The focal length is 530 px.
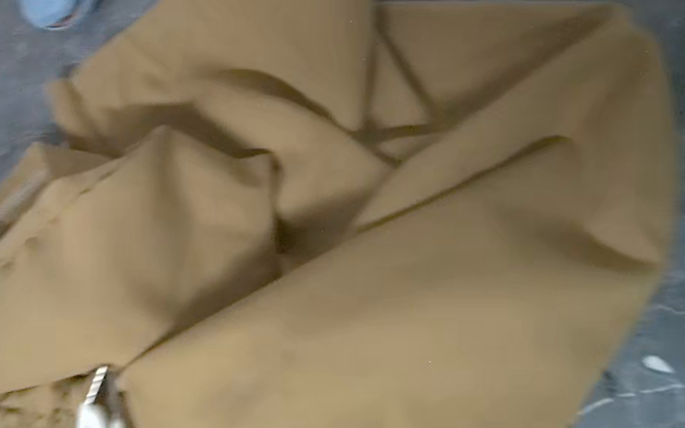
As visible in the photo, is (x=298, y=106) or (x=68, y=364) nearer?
(x=68, y=364)

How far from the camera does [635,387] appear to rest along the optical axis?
0.246 metres

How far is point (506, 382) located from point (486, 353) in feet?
0.044

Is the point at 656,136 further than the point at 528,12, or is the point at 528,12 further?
the point at 528,12

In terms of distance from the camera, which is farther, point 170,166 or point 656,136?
point 170,166

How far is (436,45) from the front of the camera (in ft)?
0.875

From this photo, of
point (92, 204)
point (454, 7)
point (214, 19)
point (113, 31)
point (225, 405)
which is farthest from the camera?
point (113, 31)

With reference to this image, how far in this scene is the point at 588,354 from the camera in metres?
0.216

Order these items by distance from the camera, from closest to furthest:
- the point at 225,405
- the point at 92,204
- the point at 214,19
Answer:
the point at 225,405, the point at 92,204, the point at 214,19

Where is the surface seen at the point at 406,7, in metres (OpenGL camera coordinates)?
(0.029, 0.096, -0.272)

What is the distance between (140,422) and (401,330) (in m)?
0.122

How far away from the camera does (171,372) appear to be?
222 millimetres

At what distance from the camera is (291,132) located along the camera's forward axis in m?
0.269

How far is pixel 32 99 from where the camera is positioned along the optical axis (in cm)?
33.7

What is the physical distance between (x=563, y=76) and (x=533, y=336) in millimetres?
97

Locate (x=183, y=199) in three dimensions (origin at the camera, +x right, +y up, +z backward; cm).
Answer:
(-8.2, 0.7, -25.8)

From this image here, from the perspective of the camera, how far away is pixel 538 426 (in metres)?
0.221

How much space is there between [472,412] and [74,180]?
0.683 feet

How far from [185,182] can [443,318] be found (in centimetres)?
13.8

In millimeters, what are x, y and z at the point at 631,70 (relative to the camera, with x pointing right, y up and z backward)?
(108, 51, -226)

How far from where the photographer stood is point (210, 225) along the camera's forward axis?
0.256 meters

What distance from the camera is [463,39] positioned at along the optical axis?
0.863 ft

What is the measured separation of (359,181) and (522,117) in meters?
0.076
